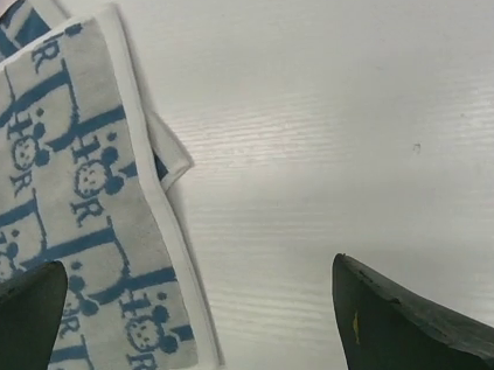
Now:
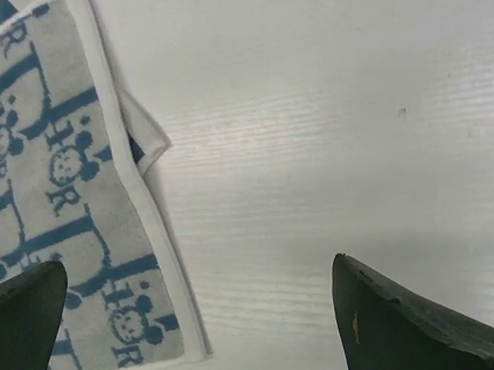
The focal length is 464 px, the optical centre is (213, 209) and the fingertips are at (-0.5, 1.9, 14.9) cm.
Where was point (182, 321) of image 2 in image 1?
[196, 332]
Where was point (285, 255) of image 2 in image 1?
[300, 273]
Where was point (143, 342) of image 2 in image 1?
[157, 351]
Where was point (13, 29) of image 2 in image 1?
[45, 46]
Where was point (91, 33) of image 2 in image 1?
[122, 55]
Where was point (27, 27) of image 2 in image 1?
[59, 45]
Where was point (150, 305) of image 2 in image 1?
[166, 315]
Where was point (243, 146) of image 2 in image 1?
[264, 169]
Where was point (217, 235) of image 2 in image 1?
[235, 251]
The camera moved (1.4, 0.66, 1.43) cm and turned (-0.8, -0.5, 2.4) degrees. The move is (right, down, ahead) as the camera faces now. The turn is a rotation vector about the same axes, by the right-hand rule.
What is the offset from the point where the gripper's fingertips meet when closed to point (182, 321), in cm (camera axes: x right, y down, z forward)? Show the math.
Match in image 1: (196, 332)
Lens distortion: small
With the camera's turn undone = (196, 332) rotated by (0.8, 0.5, -2.4) degrees = (205, 326)
Disparity in x = 205 − 182 = 23 px
Pixels from centre = 205 − 213 = -8 px
Depth = (focal length × move right − pixels from centre × move ahead) ÷ disparity = (464 × 1.4 − (-8) × 1.43) ÷ 23 = (649.6 − (-11.44)) ÷ 23 = 661.04 ÷ 23 = 28.7 cm
Right of the camera = (x − centre x) × depth ÷ focal length = (182 − 213) × 28.7 ÷ 464 = -1.9 cm
Down from the camera = (y − centre y) × depth ÷ focal length = (321 − 209) × 28.7 ÷ 464 = 6.9 cm
From the fingertips = (right, down, depth) − fingertips = (-1.9, 6.9, 28.7) − (-0.5, 1.9, 14.9) = (-1.4, 5.0, 13.8) cm
Would the fingertips close on that exact spot? no
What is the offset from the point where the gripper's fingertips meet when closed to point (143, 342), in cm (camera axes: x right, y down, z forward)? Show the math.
Match in image 1: (157, 351)
Lens distortion: small
With the camera's turn undone = (157, 351) rotated by (0.8, 0.5, -2.4) degrees = (167, 346)
Disparity in x = 167 − 143 = 24 px
Pixels from centre = 167 − 213 = -46 px
Depth = (focal length × move right − pixels from centre × move ahead) ÷ disparity = (464 × 1.4 − (-46) × 1.43) ÷ 24 = (649.6 − (-65.78)) ÷ 24 = 715.38 ÷ 24 = 29.8 cm
Right of the camera = (x − centre x) × depth ÷ focal length = (143 − 213) × 29.8 ÷ 464 = -4.5 cm
Down from the camera = (y − centre y) × depth ÷ focal length = (342 − 209) × 29.8 ÷ 464 = 8.5 cm
From the fingertips = (right, down, depth) − fingertips = (-4.5, 8.5, 29.8) − (-0.5, 1.9, 14.9) = (-4.0, 6.6, 14.9) cm
Would the fingertips close on that exact spot? no
